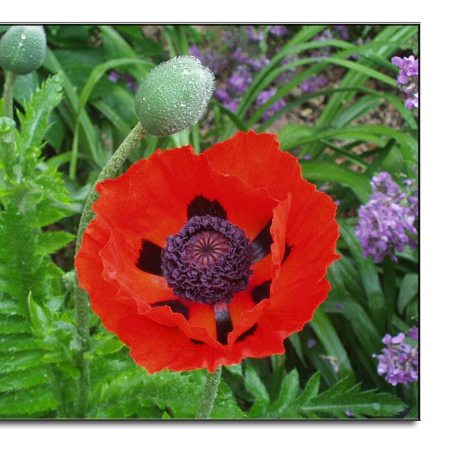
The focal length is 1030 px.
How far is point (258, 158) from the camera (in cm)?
48.6
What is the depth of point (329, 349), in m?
0.780
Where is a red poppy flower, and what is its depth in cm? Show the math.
Pixel: (208, 254)
Opposite edges: (91, 299), (334, 204)
Size in pixels = sqrt((334 - 91)^2 + (299 - 204)^2) = 261 px
Real size: about 12.3 cm
Distance = focal length * real size / size in pixels = 1030 * 12.3 / 261 = 48.5 cm
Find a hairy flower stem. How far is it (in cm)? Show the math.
Pixel: (81, 293)
Opposite edges: (75, 415), (138, 123)
Size in pixels = sqrt((138 - 75)^2 + (415 - 123)^2) = 299 px
Real size: about 14.7 cm
Distance = focal length * real size / size in pixels = 1030 * 14.7 / 299 = 50.6 cm
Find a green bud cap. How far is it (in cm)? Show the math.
Pixel: (174, 95)
Opposite edges: (143, 127), (203, 66)
Size in pixels = sqrt((203 - 143)^2 + (127 - 66)^2) = 86 px
Real size: about 3.8 cm
Distance = focal length * real size / size in pixels = 1030 * 3.8 / 86 = 45.5 cm
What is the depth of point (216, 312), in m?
0.502
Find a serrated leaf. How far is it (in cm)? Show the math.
Pixel: (354, 403)
Opposite edges: (303, 405), (404, 405)
Size in pixels = 404 - 303 = 101 px
Real size: about 6.3 cm
Distance = focal length * real size / size in pixels = 1030 * 6.3 / 101 = 64.2 cm
